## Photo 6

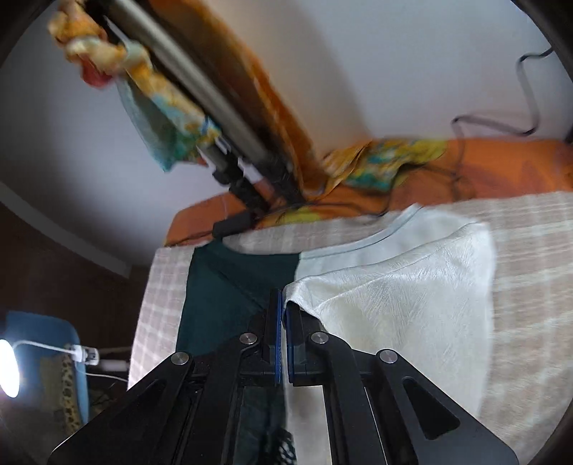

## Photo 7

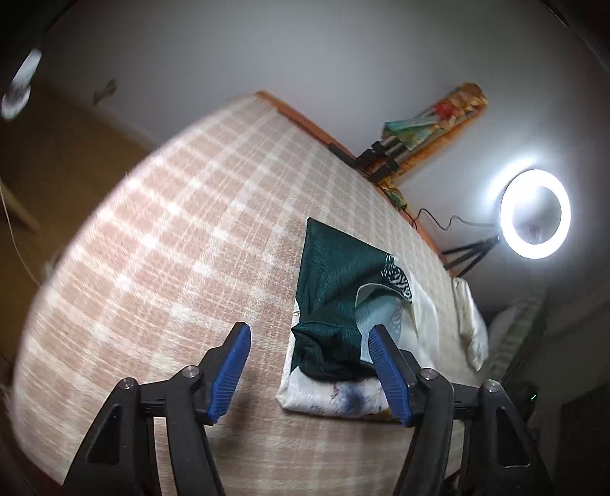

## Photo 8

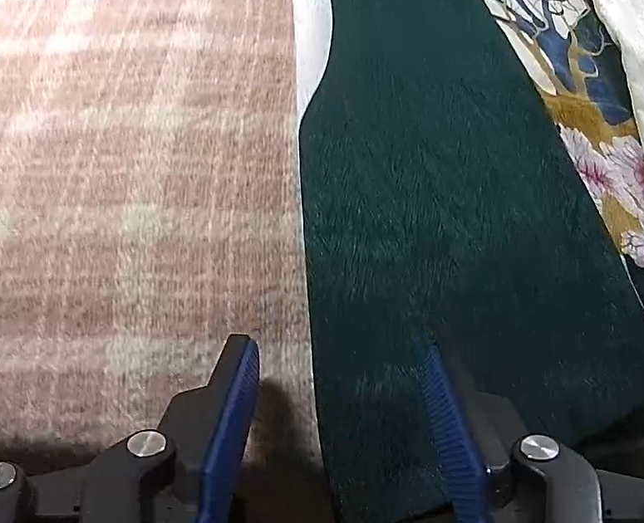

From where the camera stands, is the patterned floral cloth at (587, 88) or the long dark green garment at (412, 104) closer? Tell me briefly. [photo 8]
the long dark green garment
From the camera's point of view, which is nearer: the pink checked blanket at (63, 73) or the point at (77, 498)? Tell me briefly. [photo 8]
the point at (77, 498)
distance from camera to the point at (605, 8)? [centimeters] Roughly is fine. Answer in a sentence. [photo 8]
It's about 25 cm away.
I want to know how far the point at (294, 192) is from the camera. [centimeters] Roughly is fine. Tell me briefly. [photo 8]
About 15 cm from the camera.
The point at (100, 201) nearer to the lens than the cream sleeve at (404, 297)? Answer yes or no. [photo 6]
no
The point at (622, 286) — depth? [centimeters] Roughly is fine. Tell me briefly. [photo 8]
16 cm from the camera.
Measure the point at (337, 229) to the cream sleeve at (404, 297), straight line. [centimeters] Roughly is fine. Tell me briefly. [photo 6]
8 cm or so.
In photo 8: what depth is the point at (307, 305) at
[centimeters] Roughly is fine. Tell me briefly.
Maybe 14 cm.
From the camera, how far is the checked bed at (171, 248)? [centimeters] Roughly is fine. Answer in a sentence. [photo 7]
I'd say 16 cm.
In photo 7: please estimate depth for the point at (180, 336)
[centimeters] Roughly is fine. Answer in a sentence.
I'd estimate 14 cm.
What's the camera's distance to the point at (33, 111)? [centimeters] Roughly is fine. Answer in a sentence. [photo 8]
I'd estimate 15 cm.
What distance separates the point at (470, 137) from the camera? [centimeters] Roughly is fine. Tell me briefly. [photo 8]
Maybe 17 cm.
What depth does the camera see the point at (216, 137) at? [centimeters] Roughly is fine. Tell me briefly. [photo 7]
Roughly 24 cm from the viewpoint.
